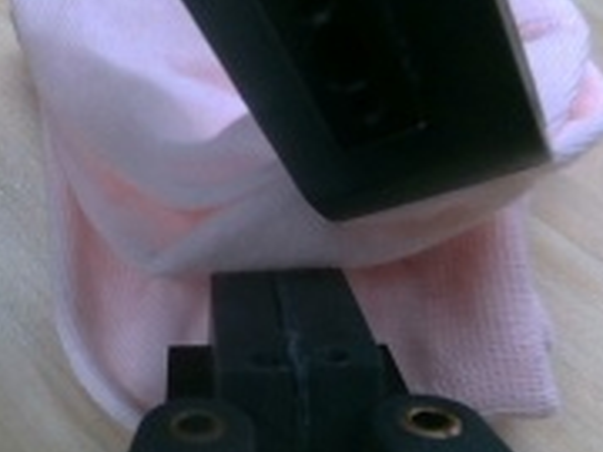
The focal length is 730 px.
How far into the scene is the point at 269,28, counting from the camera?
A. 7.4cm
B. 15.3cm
A. 7.4cm

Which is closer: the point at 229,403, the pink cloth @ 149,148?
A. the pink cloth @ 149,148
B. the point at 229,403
B. the point at 229,403

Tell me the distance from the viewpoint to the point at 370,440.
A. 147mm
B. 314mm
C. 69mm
C. 69mm

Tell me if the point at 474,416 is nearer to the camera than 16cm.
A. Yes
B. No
A. Yes

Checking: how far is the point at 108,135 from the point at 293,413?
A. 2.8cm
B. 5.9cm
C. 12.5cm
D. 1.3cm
B. 5.9cm

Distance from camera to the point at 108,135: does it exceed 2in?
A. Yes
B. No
A. Yes

